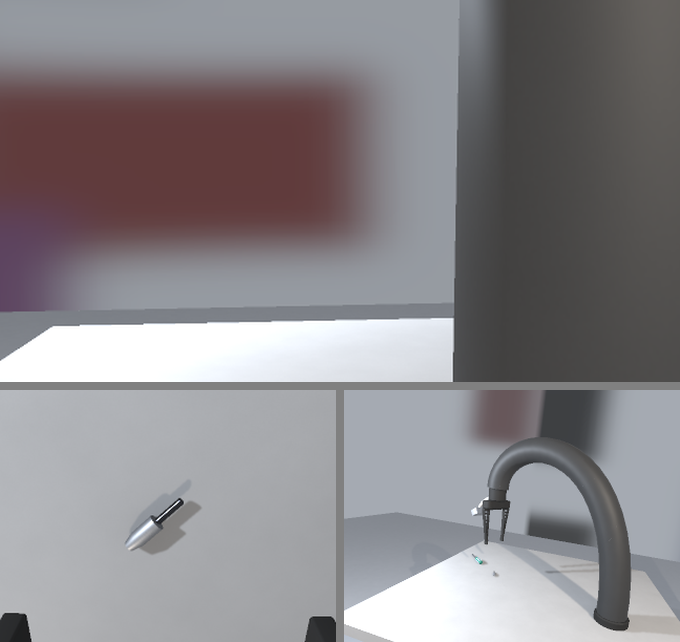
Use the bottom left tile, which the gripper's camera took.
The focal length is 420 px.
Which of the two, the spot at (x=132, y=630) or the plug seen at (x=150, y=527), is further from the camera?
The spot at (x=132, y=630).
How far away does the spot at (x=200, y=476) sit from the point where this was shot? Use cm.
Approximately 21.7 centimetres.
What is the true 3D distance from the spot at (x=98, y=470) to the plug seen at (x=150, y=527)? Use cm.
My estimate is 3.9 centimetres.
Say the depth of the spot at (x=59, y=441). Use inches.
Approximately 8.2 inches.
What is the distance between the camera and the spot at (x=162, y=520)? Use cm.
That's 22.0 centimetres.
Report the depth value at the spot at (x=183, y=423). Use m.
Approximately 0.206 metres.
